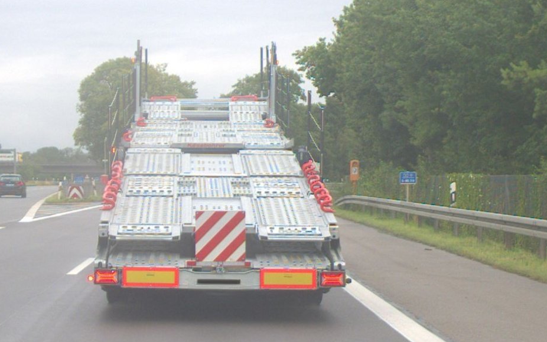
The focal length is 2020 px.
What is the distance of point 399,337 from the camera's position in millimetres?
18171

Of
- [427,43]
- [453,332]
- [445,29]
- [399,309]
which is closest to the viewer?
[453,332]

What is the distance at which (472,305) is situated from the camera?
74.9 ft

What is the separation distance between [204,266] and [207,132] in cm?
1015

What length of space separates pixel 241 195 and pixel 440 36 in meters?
50.8

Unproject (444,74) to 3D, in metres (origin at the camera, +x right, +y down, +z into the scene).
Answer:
(6.15, -3.44, 73.35)

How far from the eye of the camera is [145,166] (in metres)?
24.5

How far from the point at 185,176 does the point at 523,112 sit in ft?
137

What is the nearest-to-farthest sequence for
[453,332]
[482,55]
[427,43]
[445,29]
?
1. [453,332]
2. [482,55]
3. [445,29]
4. [427,43]

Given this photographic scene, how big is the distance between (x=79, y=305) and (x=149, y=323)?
27.7 inches

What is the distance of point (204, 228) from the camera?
20.0 metres

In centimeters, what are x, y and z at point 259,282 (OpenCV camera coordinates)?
(-13, 107, 1953)

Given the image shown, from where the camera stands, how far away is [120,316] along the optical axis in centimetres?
2005

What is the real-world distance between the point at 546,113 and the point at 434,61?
1228 cm

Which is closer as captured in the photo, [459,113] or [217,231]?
[217,231]

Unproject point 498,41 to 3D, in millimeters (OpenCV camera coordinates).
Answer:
(6910, -3961, 62780)

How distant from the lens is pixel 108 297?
63.1ft

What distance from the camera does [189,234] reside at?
64.2ft

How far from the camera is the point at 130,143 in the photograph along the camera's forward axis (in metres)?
26.1

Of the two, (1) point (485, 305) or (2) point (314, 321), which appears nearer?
(2) point (314, 321)

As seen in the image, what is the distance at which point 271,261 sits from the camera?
1970 centimetres

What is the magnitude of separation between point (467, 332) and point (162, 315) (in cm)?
300

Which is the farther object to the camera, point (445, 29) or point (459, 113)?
point (459, 113)
